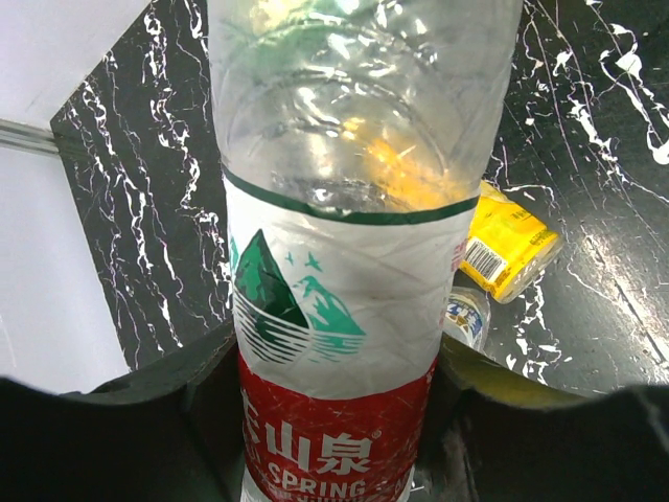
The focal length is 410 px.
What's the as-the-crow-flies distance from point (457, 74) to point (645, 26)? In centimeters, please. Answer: approximately 36.7 cm
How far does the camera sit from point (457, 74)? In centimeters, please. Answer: approximately 6.4 cm
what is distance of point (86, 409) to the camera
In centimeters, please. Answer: approximately 3.2 cm
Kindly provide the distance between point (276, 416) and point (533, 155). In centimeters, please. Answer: approximately 35.6 cm
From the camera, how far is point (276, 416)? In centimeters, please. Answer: approximately 6.4 cm
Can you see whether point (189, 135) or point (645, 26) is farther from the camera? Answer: point (189, 135)
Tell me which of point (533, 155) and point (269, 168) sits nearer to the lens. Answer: point (269, 168)
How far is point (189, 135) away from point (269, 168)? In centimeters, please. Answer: approximately 52.5 cm
